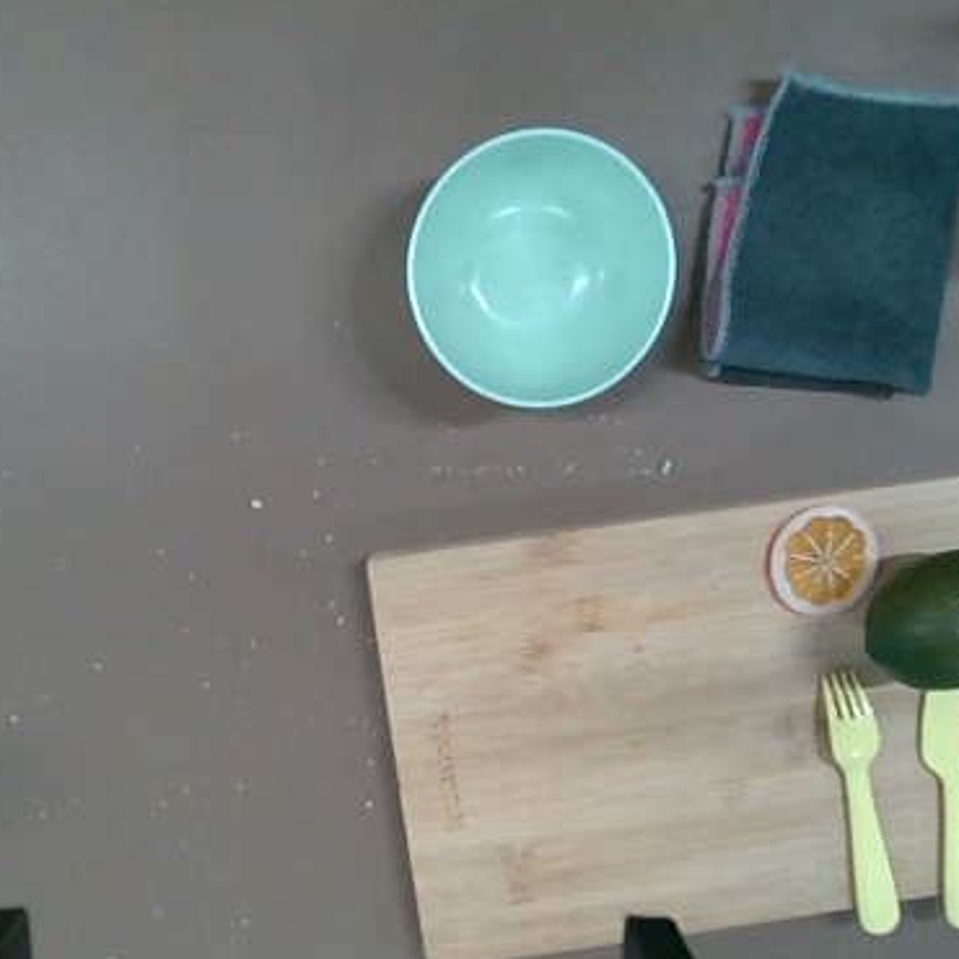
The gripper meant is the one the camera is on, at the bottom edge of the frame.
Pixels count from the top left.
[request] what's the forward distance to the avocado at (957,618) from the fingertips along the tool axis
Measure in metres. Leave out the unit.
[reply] 0.298
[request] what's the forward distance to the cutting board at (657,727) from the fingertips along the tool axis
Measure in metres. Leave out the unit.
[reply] 0.362
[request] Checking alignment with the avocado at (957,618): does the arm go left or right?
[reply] right
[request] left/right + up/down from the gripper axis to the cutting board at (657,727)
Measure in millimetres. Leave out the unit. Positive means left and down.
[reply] (-149, 64)
